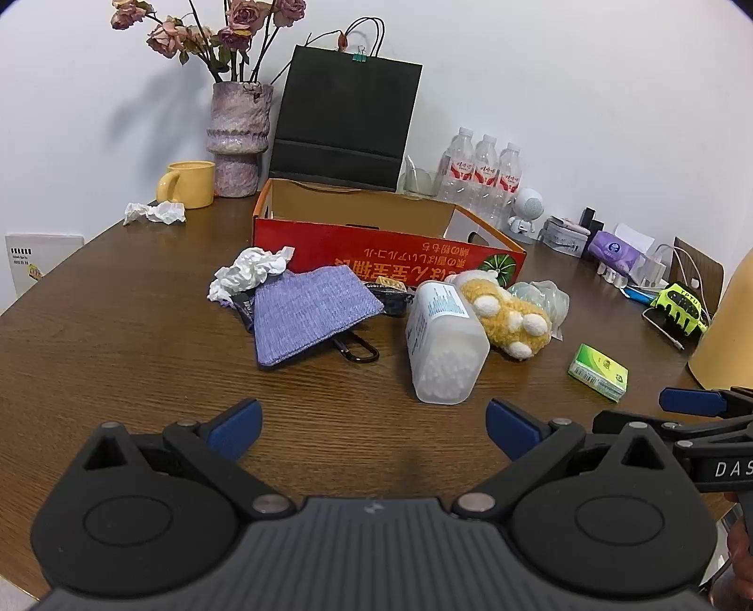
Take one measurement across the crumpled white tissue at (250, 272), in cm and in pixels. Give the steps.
Actual size ≈ 3.4 cm
Edge pixels: (238, 255), (259, 285)
Apparent size = sqrt((259 - 238)^2 + (285 - 255)^2) = 37 px
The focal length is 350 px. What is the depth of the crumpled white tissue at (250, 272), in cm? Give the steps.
Depth = focal length * actual size / apparent size = 350 * 3.4 / 37 = 32.2 cm
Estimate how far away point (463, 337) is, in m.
0.23
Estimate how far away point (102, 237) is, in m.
0.40
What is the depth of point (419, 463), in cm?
20.5
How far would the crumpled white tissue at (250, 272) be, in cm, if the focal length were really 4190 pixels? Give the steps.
Depth = focal length * actual size / apparent size = 4190 * 3.4 / 37 = 385.0 cm
